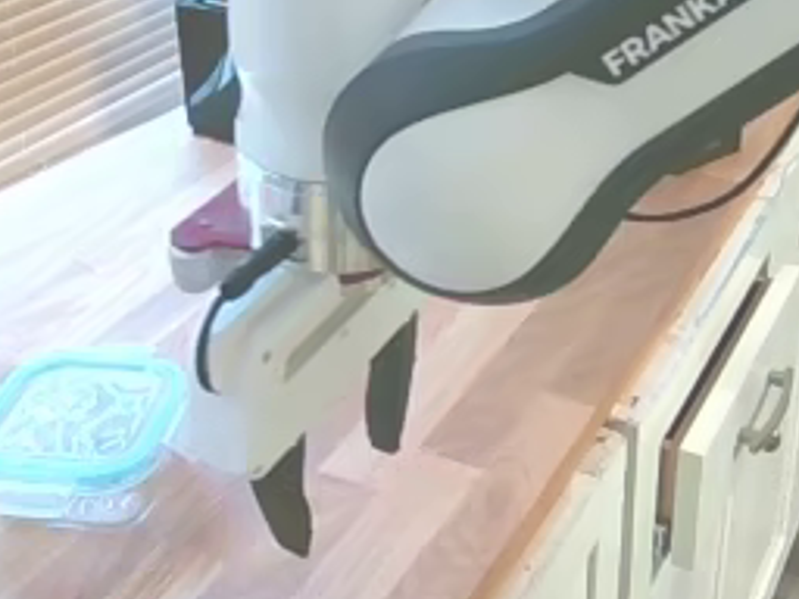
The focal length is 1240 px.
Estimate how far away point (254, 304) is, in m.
0.52
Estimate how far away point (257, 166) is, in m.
0.53
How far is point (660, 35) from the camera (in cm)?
36.0
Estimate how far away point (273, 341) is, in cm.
51.7
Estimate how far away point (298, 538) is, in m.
0.62
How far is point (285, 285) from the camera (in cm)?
53.2
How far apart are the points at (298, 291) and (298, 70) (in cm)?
10.0
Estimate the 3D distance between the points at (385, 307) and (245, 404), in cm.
11.3
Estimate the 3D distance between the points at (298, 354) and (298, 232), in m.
0.06
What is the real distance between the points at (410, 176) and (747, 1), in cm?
11.4
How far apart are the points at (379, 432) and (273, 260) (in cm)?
20.3
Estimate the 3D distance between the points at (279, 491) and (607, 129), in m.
0.30
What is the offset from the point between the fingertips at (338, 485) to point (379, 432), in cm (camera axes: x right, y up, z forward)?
2.2, 2.4, 2.5
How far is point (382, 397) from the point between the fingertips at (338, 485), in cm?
5.2
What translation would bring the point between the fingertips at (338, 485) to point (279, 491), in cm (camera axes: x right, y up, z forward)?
-2.7, 1.2, -6.4
